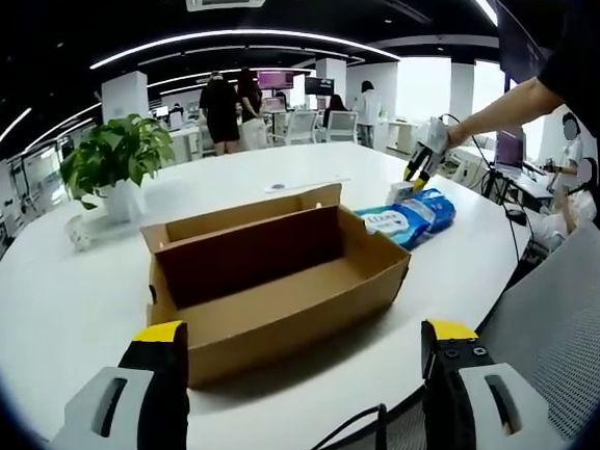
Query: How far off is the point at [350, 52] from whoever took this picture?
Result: Roughly 4.754 m
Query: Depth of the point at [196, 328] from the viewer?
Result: Roughly 0.244 m
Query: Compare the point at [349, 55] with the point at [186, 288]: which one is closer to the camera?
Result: The point at [186, 288]
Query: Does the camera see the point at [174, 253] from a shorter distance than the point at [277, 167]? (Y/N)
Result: Y
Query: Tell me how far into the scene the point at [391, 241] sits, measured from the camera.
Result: Roughly 0.260 m
